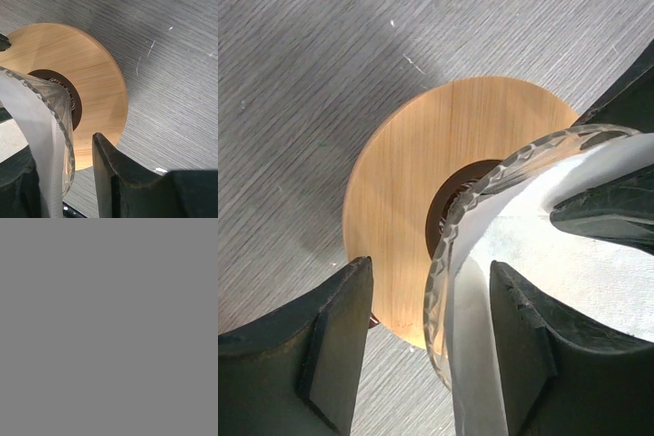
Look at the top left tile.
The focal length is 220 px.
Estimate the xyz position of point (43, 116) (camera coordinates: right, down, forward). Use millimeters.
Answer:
(-27, 3, 88)

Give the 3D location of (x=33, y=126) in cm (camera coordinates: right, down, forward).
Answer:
(-3.0, 0.7, 8.3)

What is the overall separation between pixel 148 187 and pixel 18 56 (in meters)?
0.143

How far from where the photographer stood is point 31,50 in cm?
15.1

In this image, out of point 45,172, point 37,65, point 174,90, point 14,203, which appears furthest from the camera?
point 174,90

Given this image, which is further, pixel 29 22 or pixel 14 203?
pixel 29 22

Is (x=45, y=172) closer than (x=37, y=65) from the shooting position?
Yes

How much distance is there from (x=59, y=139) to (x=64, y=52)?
7.4 cm

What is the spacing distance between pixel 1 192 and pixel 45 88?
0.227ft

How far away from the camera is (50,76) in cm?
15.6

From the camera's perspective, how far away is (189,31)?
215 millimetres

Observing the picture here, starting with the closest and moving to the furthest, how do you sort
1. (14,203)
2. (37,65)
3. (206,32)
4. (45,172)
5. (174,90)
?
(14,203)
(45,172)
(37,65)
(206,32)
(174,90)

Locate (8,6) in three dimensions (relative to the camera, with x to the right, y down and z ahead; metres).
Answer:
(-0.115, -0.118, 0.238)

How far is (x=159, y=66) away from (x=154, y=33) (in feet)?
0.111

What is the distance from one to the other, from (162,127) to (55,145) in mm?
186

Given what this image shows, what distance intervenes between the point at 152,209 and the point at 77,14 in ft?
0.727

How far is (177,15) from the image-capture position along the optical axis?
0.211 meters

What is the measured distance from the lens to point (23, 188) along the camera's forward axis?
0.209ft

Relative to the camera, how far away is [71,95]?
159 millimetres

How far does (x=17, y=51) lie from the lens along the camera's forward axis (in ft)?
0.503

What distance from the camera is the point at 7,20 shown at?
245 mm

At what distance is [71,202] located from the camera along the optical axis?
1.126ft
